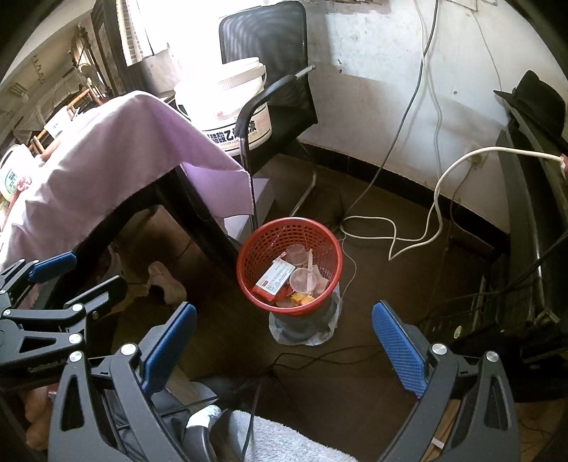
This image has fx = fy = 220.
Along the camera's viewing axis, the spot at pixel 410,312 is 69.6 cm out.
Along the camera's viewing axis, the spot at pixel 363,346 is 67.8 cm out.
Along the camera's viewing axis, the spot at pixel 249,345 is 74.3 cm out.
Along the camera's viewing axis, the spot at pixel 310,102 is 71.4 cm out.
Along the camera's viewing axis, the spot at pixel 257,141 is 59.7 cm out.
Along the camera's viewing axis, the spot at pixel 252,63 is 42.5 cm out.
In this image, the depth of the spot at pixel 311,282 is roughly 48.4 cm.
